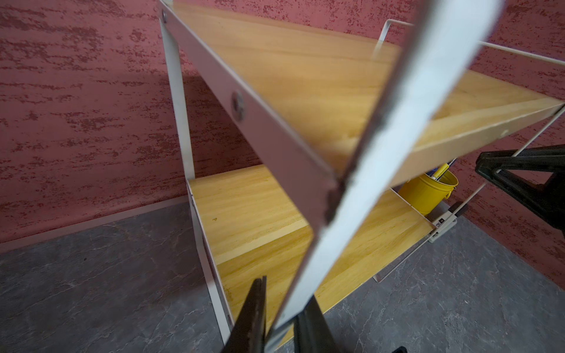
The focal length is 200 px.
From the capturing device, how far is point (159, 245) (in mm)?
353

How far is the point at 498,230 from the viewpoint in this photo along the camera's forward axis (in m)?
0.587

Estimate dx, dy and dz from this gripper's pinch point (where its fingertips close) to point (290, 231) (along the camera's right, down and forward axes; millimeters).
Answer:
(12, 11, 136)

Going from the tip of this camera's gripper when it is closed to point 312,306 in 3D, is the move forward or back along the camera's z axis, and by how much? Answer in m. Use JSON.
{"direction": "back", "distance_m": 0.025}

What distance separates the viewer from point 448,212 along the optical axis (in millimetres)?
507

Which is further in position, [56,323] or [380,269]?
[56,323]

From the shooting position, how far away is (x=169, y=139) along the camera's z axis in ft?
1.225

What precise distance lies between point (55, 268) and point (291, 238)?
36.5cm

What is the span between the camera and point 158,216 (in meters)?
0.392

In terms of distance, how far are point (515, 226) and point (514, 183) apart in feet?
1.801

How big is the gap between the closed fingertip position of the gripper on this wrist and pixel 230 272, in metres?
0.106

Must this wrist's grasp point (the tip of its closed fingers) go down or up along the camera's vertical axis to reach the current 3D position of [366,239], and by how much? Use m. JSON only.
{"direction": "down", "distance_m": 0.023}

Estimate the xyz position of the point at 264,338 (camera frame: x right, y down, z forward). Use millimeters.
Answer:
(-5, 49, 64)

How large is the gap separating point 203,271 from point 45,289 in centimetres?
20.8

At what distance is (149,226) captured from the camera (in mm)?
374

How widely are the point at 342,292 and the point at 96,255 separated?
1.255ft

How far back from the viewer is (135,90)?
0.300 m

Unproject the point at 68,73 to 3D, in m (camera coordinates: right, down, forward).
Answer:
(-0.271, -0.121, 0.253)

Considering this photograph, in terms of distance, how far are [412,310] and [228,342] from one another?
1.435 feet

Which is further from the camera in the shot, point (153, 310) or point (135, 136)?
point (135, 136)

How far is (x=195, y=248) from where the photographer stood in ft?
1.186

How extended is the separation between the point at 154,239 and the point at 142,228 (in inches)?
1.42

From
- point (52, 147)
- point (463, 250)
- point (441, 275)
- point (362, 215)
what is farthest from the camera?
point (463, 250)

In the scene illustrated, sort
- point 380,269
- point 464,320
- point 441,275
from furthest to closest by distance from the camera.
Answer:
point 441,275 > point 464,320 > point 380,269

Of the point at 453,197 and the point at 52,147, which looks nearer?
the point at 52,147

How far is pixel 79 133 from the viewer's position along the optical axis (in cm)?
29.6

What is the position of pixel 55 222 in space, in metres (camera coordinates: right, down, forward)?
(-0.400, 0.079, 0.352)
